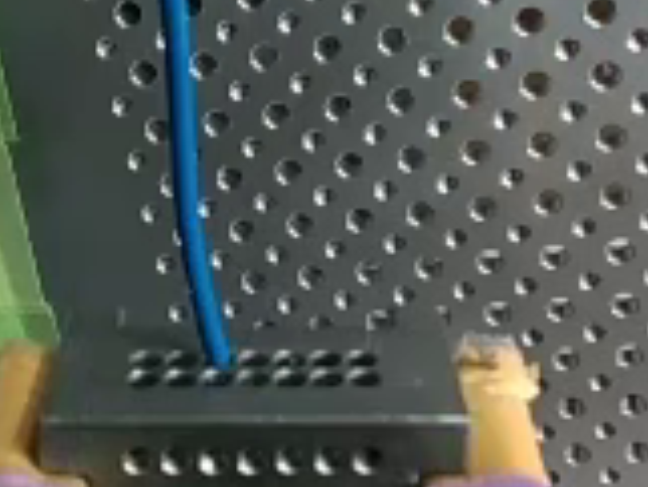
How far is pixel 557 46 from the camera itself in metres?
0.36

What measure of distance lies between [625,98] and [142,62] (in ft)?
0.49

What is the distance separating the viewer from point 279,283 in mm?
416

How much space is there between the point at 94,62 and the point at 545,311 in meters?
0.17

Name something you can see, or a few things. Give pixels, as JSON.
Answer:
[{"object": "connector", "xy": [251, 392]}]

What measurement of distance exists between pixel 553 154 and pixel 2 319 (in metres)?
0.20

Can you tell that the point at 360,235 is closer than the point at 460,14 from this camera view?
No

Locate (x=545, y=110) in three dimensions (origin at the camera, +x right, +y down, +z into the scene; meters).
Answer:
(0.067, -0.040, 0.372)

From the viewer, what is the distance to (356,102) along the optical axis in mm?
380

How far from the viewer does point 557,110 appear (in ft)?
1.22

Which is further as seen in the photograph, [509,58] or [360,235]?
[360,235]

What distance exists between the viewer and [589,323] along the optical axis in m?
0.41

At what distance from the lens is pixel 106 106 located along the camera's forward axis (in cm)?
39.0

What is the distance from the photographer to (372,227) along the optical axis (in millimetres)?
401

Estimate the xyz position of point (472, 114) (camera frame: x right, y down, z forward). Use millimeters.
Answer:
(46, -40, 377)

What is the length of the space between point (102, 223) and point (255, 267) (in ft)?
0.18

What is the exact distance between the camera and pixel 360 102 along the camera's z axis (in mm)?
379

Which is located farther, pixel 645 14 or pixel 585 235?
pixel 585 235
